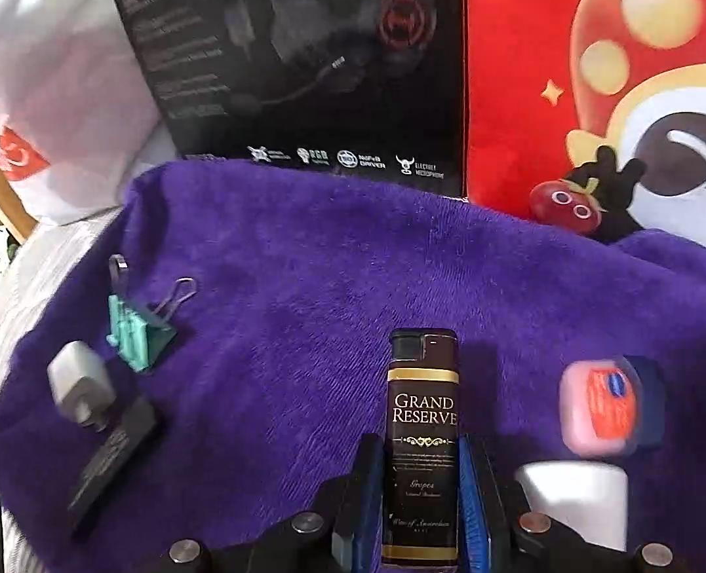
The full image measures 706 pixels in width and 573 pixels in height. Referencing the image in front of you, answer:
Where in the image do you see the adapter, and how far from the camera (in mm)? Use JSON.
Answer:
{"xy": [82, 389], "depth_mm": 155}

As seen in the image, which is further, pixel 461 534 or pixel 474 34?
pixel 474 34

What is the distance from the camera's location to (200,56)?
7.68 inches

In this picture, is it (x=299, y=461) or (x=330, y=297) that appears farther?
(x=330, y=297)

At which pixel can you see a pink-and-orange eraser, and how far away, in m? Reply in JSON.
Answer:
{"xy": [600, 409], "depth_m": 0.105}

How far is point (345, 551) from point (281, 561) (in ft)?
0.04

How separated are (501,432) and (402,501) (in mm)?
47

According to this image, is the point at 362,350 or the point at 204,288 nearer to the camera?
the point at 362,350

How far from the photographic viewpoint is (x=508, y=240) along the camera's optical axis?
0.470 ft

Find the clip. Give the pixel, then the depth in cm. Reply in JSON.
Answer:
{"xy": [141, 331], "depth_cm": 16.9}

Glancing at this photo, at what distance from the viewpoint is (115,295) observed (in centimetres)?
18.7

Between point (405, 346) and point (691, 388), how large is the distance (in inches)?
4.30

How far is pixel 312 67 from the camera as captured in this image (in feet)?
0.59

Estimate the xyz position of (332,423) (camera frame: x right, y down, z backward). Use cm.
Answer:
(-0.8, 5.0, -14.3)

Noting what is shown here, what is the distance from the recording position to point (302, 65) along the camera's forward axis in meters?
0.18

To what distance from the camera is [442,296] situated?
0.530 ft

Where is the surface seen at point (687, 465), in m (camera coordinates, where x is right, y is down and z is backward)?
(0.118, 0.061, -0.096)

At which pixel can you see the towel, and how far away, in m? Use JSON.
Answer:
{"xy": [294, 304], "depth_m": 0.180}

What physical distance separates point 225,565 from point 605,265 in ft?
0.49

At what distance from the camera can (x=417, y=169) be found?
20.5cm

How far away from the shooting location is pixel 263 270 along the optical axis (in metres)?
0.20

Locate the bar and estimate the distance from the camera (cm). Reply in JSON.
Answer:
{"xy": [115, 462], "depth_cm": 14.0}
